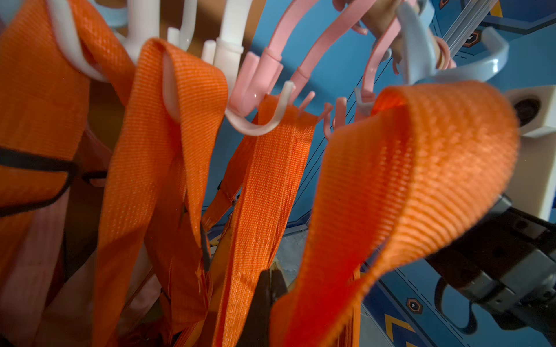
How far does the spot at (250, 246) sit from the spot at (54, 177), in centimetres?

around 10.9 centimetres

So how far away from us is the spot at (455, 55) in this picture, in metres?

around 0.581 metres

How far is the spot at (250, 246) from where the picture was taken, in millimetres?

around 134 millimetres

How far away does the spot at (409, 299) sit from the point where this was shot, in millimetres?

around 640 millimetres

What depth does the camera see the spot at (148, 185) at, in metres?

around 0.100 metres

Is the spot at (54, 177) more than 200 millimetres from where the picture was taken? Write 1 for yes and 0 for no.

0

